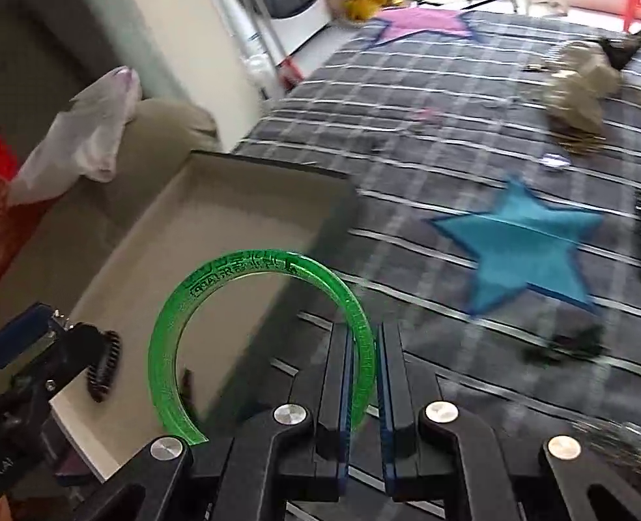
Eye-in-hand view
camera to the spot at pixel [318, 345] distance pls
0.27 m
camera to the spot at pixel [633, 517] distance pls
0.04 m
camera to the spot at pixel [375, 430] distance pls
0.22 m
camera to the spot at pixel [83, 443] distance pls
0.26 m
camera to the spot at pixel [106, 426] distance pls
0.28 m
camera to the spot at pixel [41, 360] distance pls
0.14 m
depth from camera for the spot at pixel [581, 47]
0.28 m
